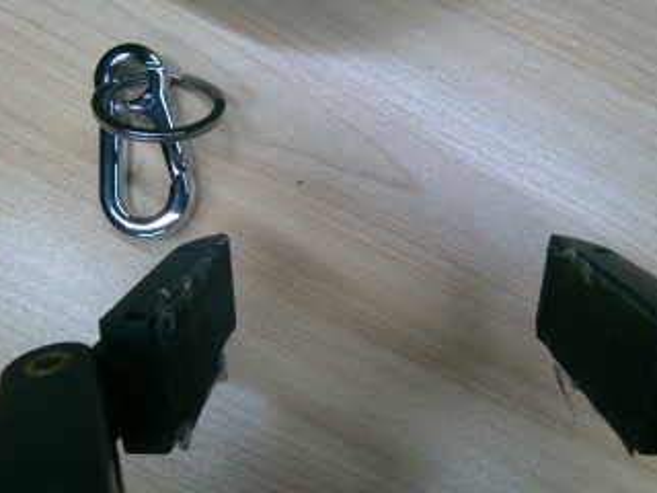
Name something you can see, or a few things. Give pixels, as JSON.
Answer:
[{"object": "key ring", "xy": [146, 144]}]

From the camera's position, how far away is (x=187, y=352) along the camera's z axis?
7.2 cm

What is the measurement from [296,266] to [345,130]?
3.9 centimetres

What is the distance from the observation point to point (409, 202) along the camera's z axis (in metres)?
0.119

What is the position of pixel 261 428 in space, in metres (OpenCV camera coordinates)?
(-0.017, 0.047, 0.115)

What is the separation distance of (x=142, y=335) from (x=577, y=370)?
75 millimetres

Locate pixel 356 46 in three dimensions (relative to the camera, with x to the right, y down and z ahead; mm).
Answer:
(8, -55, 122)

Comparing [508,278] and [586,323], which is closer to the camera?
[586,323]

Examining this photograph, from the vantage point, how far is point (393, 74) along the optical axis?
121 mm

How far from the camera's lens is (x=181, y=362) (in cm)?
7.0

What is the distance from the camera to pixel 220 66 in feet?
0.397

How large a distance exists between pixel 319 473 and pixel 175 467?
0.119ft

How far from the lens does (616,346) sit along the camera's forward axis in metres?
0.071

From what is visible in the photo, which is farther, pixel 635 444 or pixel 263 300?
pixel 263 300

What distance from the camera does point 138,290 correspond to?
7.0 centimetres

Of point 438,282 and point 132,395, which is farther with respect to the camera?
point 438,282

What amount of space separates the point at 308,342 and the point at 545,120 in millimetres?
89

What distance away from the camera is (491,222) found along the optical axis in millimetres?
119
